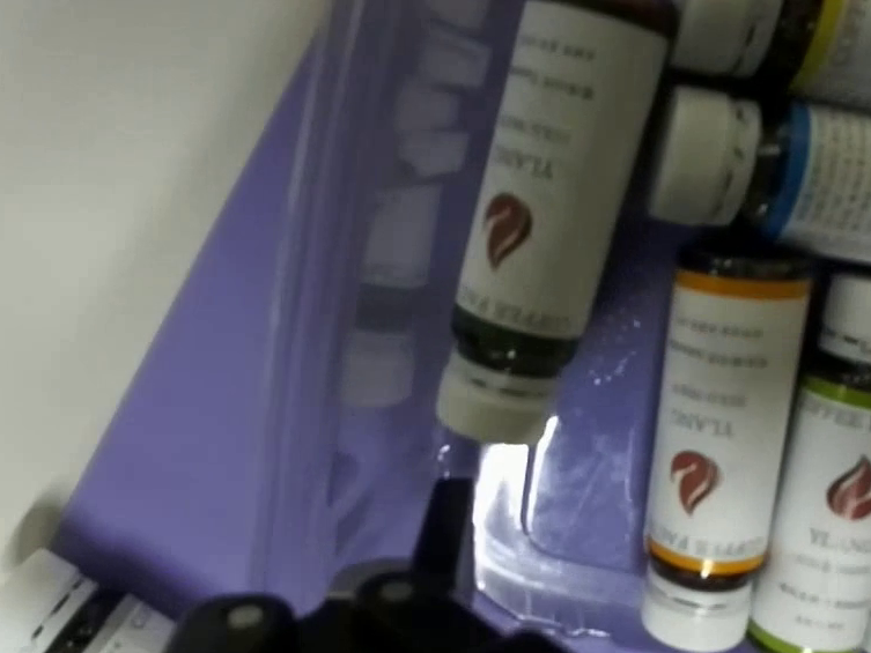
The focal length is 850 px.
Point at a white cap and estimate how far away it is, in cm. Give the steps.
Pixel: (713, 123)
Endpoints: (689, 224), (721, 93)
Size in pixels = √((721 - 689)² + (224 - 93)²) = 135 px
True size ≈ 2.1 cm
Distance from the camera = focal length · true size / size in pixels = 850 · 2.1 / 135 = 13.2 cm
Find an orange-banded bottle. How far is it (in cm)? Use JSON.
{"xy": [744, 281], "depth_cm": 14.2}
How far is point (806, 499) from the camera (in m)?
0.159
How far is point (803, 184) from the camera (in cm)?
13.6
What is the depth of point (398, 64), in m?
0.153
